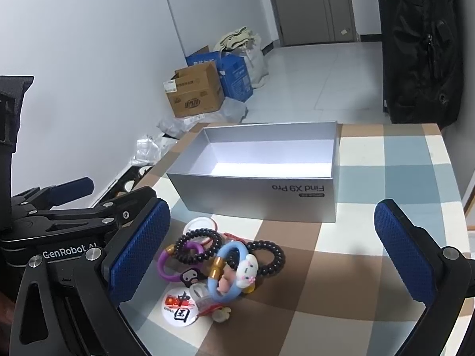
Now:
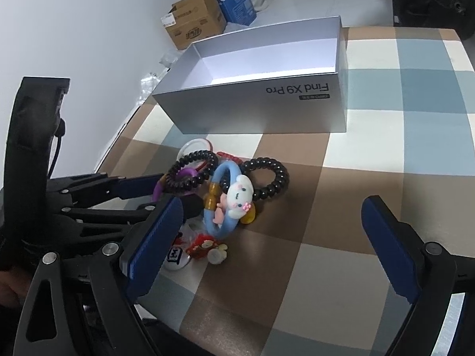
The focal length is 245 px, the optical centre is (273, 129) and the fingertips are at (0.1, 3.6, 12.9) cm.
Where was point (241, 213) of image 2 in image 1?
[246, 284]
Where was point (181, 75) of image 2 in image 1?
[191, 158]
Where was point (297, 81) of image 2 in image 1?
[299, 182]
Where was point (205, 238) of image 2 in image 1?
[211, 302]
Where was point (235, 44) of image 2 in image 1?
[242, 135]
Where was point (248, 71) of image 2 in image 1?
[252, 162]
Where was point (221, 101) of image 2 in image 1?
[229, 189]
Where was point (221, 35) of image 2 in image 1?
[230, 126]
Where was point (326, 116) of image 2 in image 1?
[320, 209]
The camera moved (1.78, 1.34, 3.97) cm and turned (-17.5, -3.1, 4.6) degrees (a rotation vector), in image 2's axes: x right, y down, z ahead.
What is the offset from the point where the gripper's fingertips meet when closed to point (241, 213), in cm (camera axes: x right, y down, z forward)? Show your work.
Match in image 1: (246, 284)
Lens distortion: large, but it mostly cancels out here
Corrected for the turn = (246, 284) rotated by (17.5, 3.1, -4.6) degrees = (270, 194)
Parallax in x = 270 − 241 = 29 px
Pixels from centre = 270 − 273 = -3 px
Depth = (focal length × move right − pixels from centre × move ahead) ÷ parallax = (245 × 1.78 − (-3) × 3.97) ÷ 29 = (436.1 − (-11.91)) ÷ 29 = 448.01 ÷ 29 = 15.4 cm
Right of the camera ≈ -2.1 cm
Down from the camera ≈ 5.5 cm
Offset = (right, down, depth) − fingertips = (-2.1, 5.5, 15.4) − (0.1, 3.6, 12.9) = (-2.2, 1.9, 2.5) cm
Between the fingers? no
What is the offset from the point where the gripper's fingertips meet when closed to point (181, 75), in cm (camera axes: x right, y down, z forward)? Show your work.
Match in image 1: (191, 158)
Lens distortion: too large to triangulate
Depth ≈ 26.7 cm
Right of the camera ≈ -10.8 cm
Down from the camera ≈ -6.3 cm
Offset = (right, down, depth) − fingertips = (-10.8, -6.3, 26.7) − (0.1, 3.6, 12.9) = (-10.9, -9.9, 13.8) cm
Between the fingers? no
